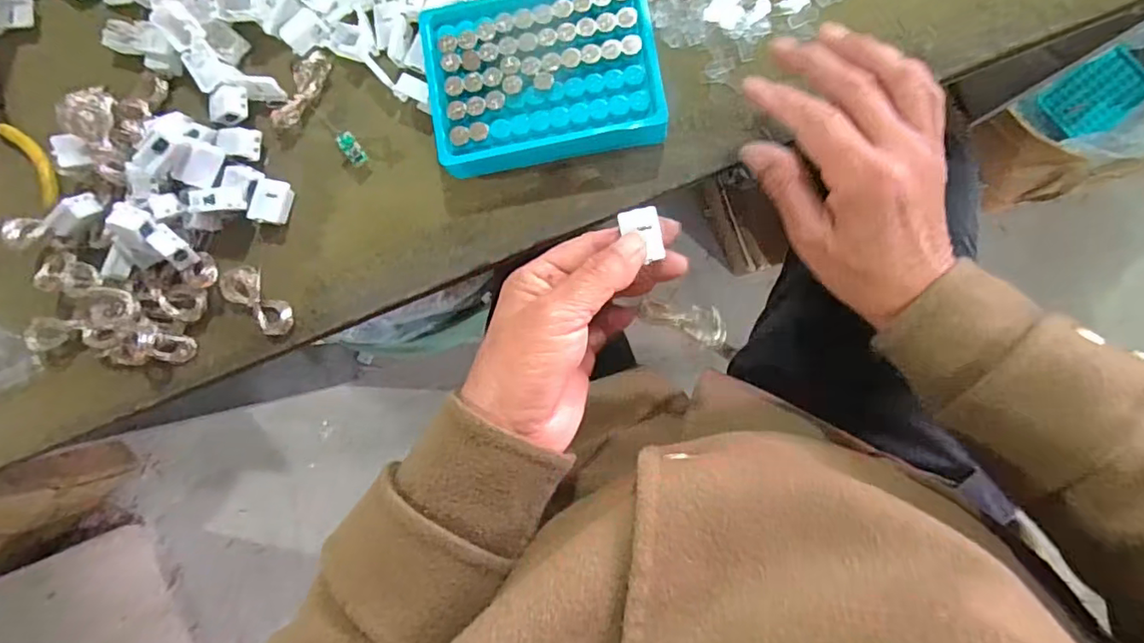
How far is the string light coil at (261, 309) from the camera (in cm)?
34.9
